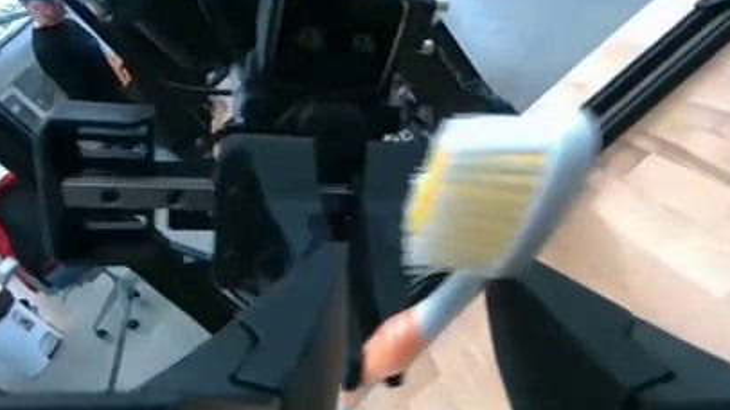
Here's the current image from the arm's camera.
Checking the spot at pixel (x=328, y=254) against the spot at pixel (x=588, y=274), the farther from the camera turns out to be the spot at pixel (x=588, y=274).
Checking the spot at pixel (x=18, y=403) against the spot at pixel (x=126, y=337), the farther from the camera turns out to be the spot at pixel (x=126, y=337).
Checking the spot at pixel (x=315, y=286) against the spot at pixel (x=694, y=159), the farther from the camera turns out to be the spot at pixel (x=694, y=159).
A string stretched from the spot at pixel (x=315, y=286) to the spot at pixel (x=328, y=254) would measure 0.014 m.
